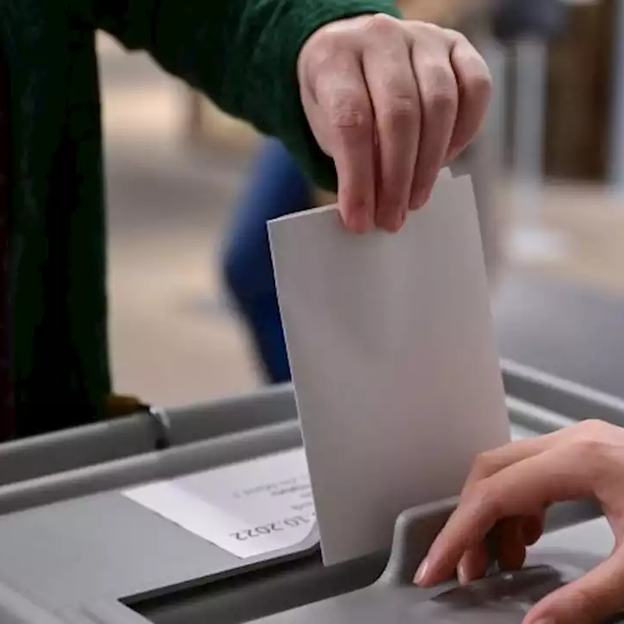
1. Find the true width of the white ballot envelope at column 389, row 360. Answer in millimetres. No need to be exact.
Maybe 106 mm.
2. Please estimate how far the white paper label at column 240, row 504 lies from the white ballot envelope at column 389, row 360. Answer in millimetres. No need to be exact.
Straight line: 140 mm.
